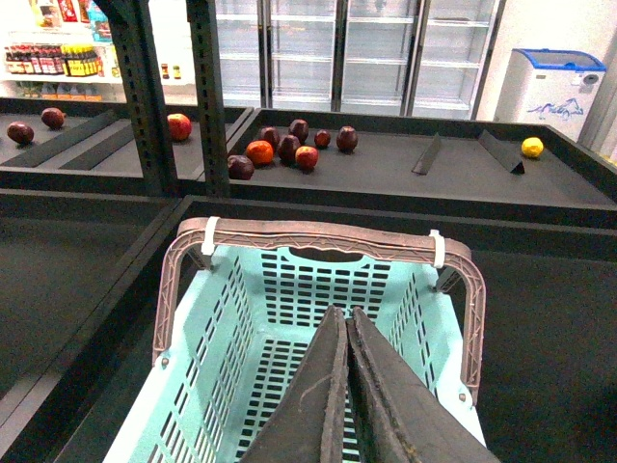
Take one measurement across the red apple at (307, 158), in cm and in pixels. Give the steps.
Physical span ≈ 7.8 cm
Edges: (307, 146), (307, 170)
Apparent span = 170 − 146 = 24 px
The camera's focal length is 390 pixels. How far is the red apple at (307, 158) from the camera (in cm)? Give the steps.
Distance from the camera = focal length × physical span / apparent span = 390 × 7.8 / 24 = 126.8 cm
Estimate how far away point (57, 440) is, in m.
0.475
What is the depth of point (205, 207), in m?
0.885
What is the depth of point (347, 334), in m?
0.090
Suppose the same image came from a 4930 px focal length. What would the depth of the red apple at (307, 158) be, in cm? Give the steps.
Distance from the camera = focal length × physical span / apparent span = 4930 × 7.8 / 24 = 1602.2 cm
